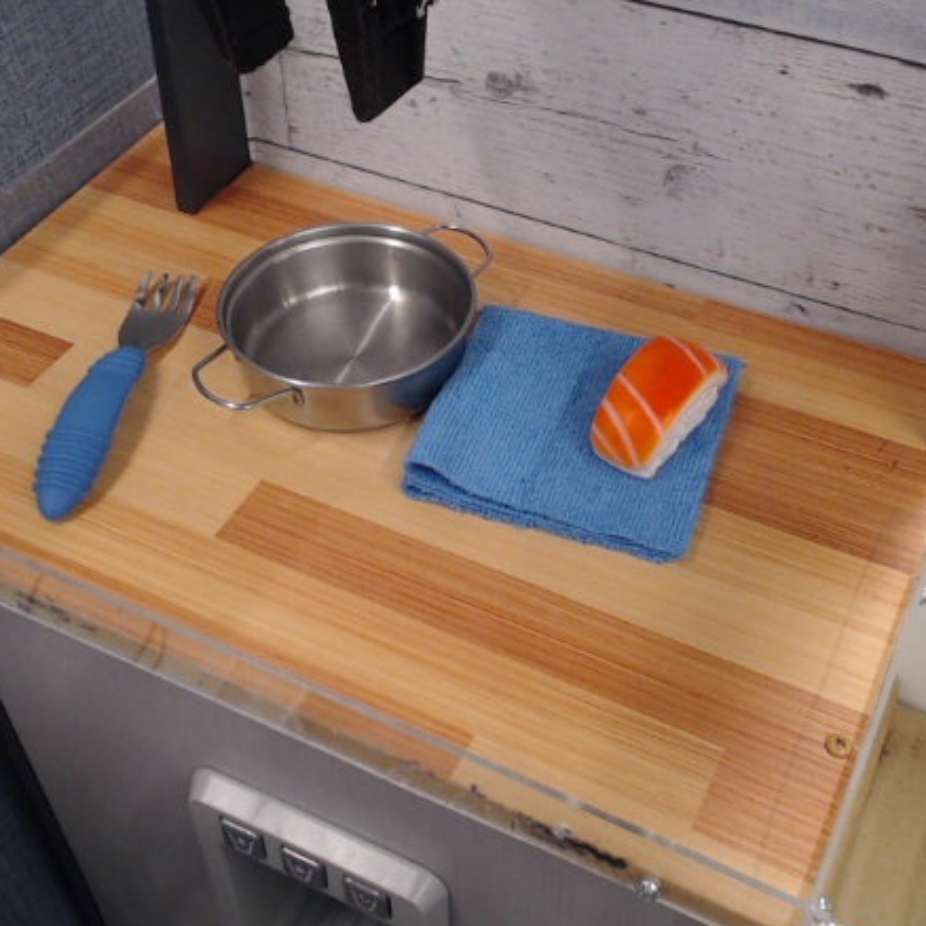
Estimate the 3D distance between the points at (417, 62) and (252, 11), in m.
0.061
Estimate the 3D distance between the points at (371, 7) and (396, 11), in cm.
0.8
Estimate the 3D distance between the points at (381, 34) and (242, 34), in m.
0.069
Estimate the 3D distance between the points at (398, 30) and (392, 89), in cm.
1.8
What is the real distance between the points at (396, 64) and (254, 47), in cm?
5.8
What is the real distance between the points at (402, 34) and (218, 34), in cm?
6.6
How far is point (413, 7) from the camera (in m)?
0.360
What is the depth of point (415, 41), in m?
0.391
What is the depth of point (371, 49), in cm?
37.0
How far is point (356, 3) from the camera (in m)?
0.357
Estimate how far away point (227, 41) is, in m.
0.414
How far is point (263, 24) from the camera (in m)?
0.421
